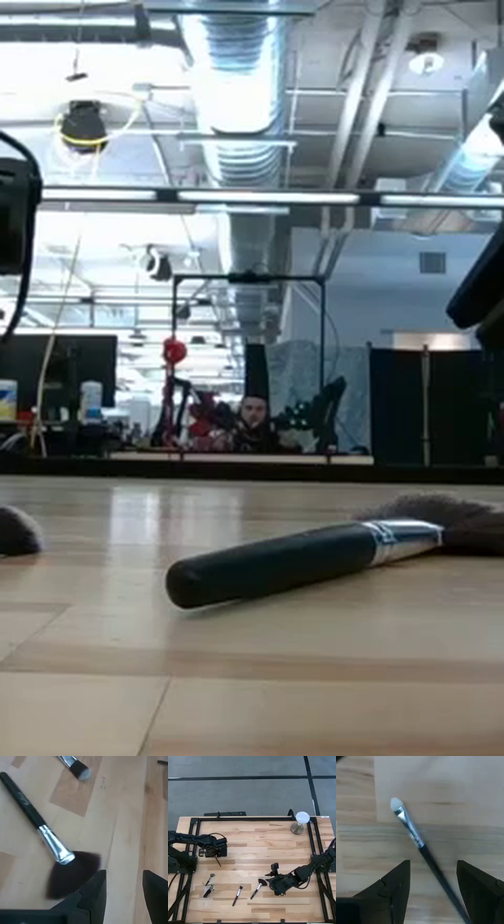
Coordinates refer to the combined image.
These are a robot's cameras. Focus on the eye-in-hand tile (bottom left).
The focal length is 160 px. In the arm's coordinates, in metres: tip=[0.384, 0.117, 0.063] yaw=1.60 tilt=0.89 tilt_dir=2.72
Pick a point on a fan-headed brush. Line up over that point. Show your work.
Fan-headed brush: at (45, 836)
Going straight down, the gripper lands at: (84, 891)
Gap right in the picture ~ -0.047 m
Gap up in the picture ~ 0.048 m
Picture right, in the arm's axes = (cos(yaw), sin(yaw)) = (cos(1.60), sin(1.60)) = (-0.029, 1.000)
Picture up, in the arm's axes = (-sin(yaw), cos(yaw)) = (-1.000, -0.029)
Move = gap right * picture right + gap up * picture up = -0.047 * (-0.029, 1.000) + 0.048 * (-1.000, -0.029) = (-0.047, -0.048) m
Target = tip + move = (0.384, 0.117) + (-0.047, -0.048) = (0.337, 0.069) m
Length of the move = sqrt((-0.047)**2 + (-0.048)**2) = 0.067 m
Lined up to begin with (within 0.02 m)? 0.067 >= 0.02, so no
